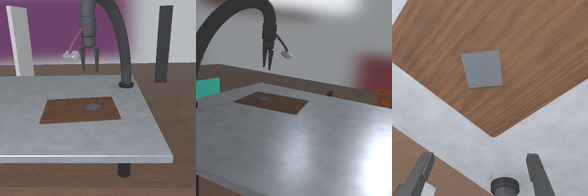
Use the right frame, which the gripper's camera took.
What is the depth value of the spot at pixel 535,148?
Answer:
Maybe 14.5 inches.
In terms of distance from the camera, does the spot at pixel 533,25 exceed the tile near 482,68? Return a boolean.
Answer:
False
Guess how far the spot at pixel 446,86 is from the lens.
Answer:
11.0 inches or so.
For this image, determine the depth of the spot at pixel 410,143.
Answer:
Somewhere near 54.9 inches.
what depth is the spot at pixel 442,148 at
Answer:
Its depth is about 15.0 inches.
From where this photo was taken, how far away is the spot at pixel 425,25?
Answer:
8.8 inches or so.
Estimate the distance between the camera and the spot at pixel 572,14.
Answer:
That's 8.2 inches.
